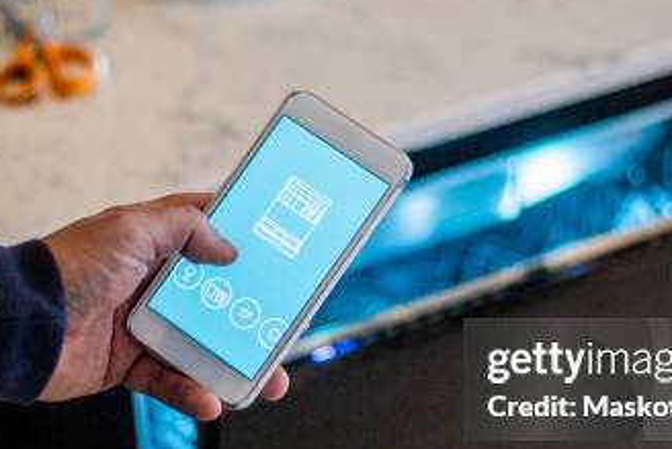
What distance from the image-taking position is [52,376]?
0.91 metres

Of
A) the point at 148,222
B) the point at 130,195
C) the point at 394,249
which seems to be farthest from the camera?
the point at 394,249

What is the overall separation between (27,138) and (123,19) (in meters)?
0.20

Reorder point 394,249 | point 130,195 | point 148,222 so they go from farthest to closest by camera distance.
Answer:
point 394,249
point 130,195
point 148,222

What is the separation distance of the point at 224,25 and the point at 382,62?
0.15 meters

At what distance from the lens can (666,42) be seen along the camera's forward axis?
4.05 feet

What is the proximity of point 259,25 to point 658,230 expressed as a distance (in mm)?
437

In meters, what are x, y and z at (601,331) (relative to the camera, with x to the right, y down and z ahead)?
(0.17, 0.07, 1.01)

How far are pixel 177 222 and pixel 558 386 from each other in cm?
27

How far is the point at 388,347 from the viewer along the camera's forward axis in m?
0.92

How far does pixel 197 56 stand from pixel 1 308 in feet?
1.48

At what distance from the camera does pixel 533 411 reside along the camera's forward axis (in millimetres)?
1016

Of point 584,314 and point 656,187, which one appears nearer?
point 584,314

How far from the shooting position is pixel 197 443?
0.94 m

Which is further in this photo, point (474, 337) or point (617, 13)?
point (617, 13)

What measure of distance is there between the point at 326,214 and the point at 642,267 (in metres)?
0.20

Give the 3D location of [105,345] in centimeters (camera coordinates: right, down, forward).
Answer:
(-14, 7, 98)

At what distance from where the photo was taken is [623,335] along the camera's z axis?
3.36ft

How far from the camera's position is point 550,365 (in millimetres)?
1017

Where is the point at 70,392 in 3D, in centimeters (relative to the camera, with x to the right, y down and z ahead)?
(-16, 10, 95)

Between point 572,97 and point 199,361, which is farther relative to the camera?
point 572,97

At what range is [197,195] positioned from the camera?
993 mm

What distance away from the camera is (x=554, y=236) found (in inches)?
53.9
